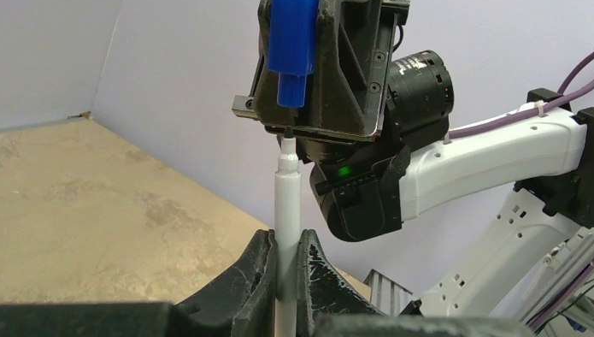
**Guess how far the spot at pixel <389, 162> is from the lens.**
About 28.5 cm.

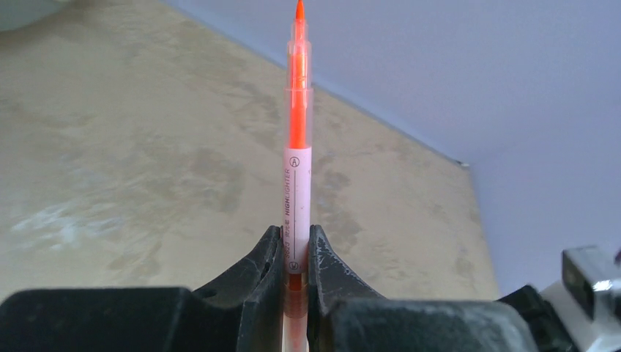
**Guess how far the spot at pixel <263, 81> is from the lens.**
About 53.1 cm.

